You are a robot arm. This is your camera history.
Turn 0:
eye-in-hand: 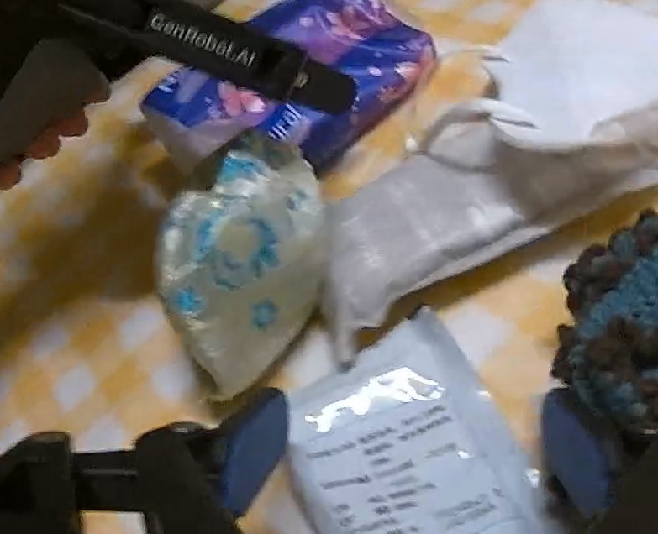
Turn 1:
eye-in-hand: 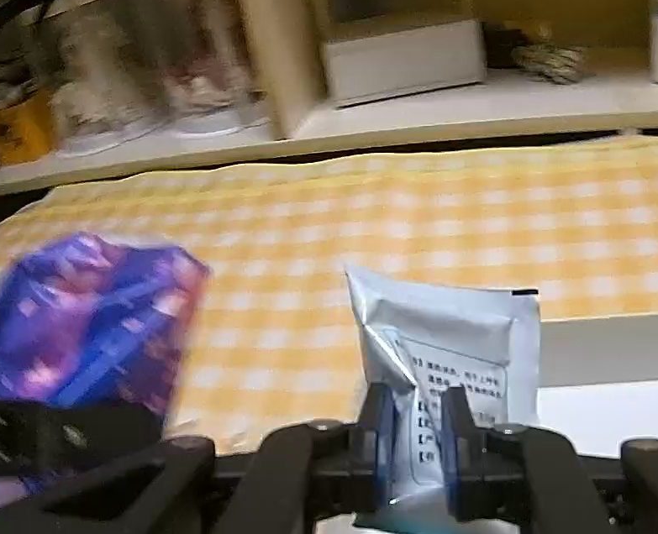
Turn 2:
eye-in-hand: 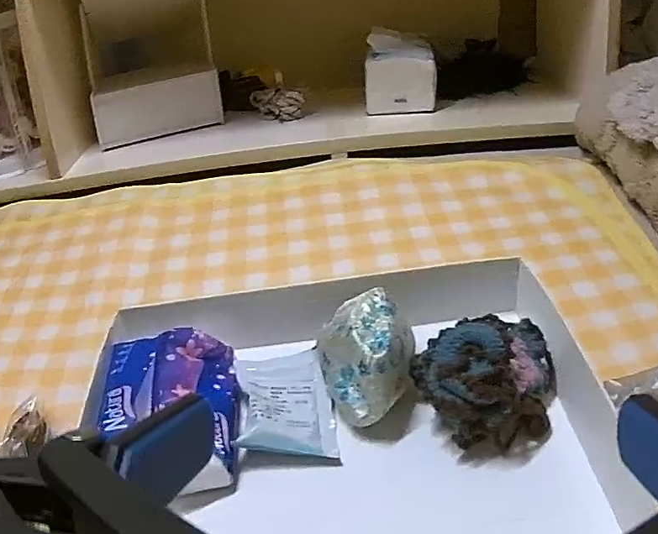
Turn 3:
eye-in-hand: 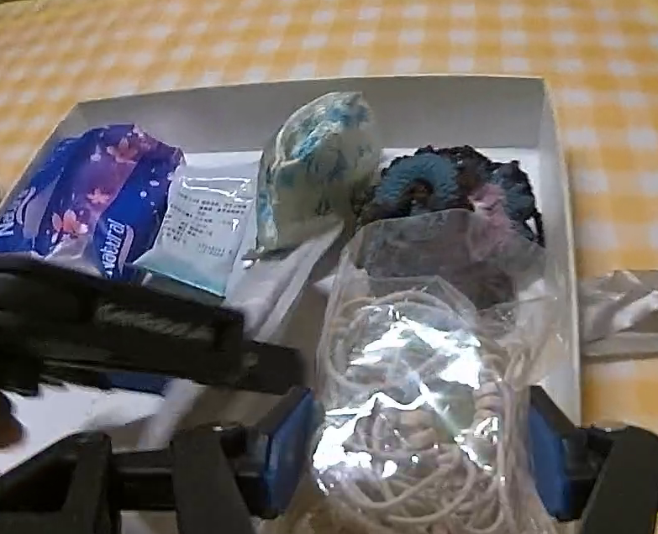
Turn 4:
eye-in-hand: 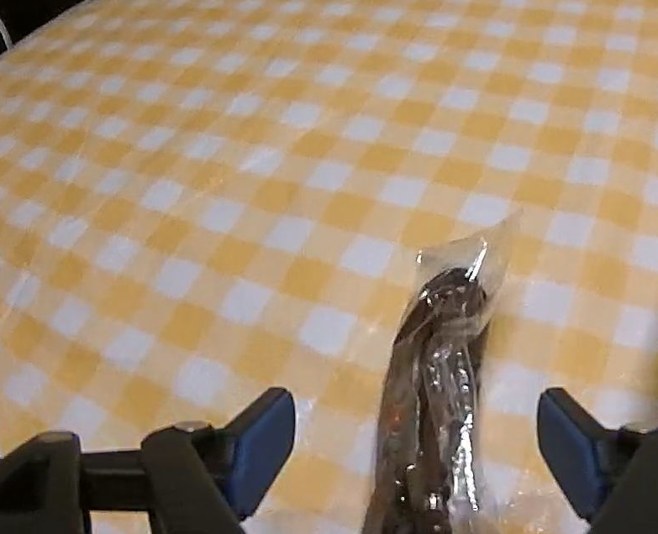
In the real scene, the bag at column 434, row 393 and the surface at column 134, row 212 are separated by 7 inches, point to point.
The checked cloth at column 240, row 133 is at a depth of 13 inches.
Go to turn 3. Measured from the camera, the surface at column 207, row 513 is 3 inches away.
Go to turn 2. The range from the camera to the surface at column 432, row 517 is 13 inches.
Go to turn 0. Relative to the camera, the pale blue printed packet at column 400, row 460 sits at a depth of 7 inches.
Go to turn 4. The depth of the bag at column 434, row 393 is 8 inches.
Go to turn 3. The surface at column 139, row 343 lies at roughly 7 inches from the camera.
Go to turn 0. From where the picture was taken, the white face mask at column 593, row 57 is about 9 inches away.
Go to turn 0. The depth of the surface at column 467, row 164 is 9 inches.
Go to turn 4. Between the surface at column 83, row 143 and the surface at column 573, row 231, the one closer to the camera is the surface at column 573, row 231.
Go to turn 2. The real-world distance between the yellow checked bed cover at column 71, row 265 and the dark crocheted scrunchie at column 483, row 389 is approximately 17 inches.
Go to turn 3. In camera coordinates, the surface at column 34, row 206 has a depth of 13 inches.
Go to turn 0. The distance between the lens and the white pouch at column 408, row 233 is 8 inches.
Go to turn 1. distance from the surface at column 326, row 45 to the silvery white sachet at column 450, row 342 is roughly 24 inches
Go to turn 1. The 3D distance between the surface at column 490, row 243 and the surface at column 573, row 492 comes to 16 inches.
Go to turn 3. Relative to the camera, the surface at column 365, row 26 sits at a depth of 19 inches.
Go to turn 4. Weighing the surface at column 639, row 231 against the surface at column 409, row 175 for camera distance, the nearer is the surface at column 639, row 231.
